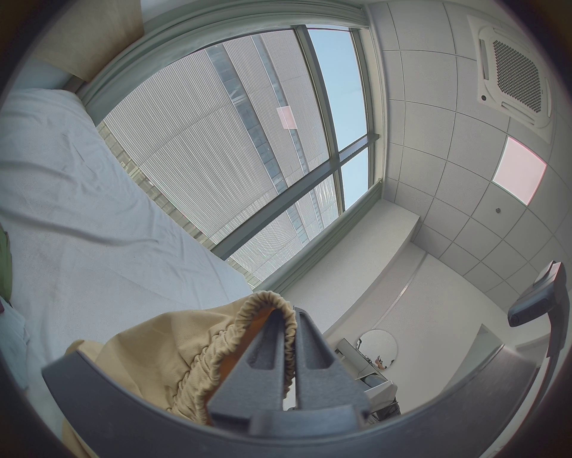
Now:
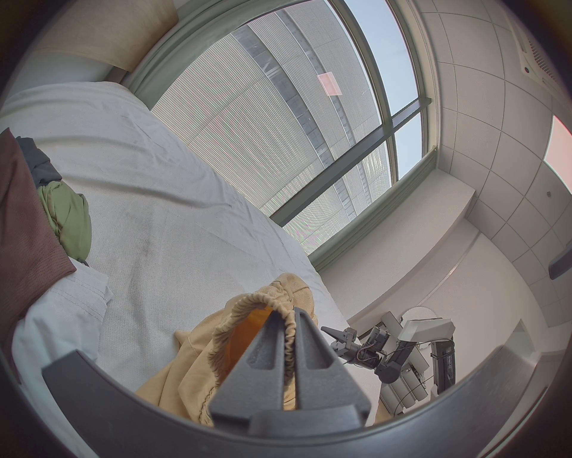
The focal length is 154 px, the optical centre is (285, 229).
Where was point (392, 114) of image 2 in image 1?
[340, 149]
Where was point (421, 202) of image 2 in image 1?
[367, 231]
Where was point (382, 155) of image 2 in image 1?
[331, 186]
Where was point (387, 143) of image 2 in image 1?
[333, 176]
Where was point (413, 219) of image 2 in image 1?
[360, 247]
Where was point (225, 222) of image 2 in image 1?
[146, 261]
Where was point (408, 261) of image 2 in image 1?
[357, 288]
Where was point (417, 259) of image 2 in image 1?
[366, 285]
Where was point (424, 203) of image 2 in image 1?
[370, 231]
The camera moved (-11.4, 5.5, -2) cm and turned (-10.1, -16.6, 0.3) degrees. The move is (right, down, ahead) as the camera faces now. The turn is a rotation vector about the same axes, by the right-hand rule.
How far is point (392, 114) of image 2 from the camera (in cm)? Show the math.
Same point in image 1: (340, 149)
Lens distortion: too large to triangulate
Depth by eye ≈ 127.5 cm
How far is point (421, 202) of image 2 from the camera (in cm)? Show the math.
Same point in image 1: (367, 231)
Lens distortion: too large to triangulate
Depth by eye ≈ 176.2 cm
